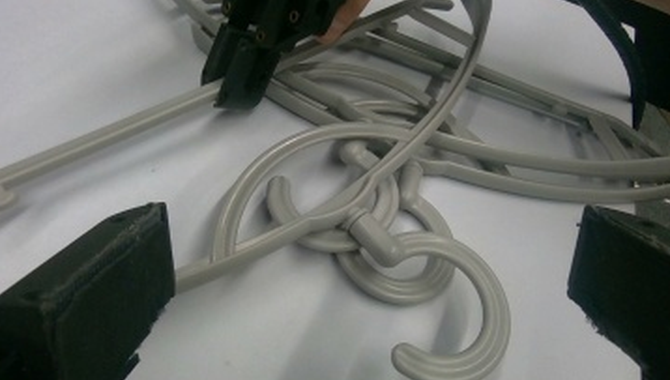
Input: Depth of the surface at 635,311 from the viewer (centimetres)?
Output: 7.4
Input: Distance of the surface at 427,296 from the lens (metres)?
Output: 0.192
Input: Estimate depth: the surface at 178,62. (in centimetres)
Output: 26.4
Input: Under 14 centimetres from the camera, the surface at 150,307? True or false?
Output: True
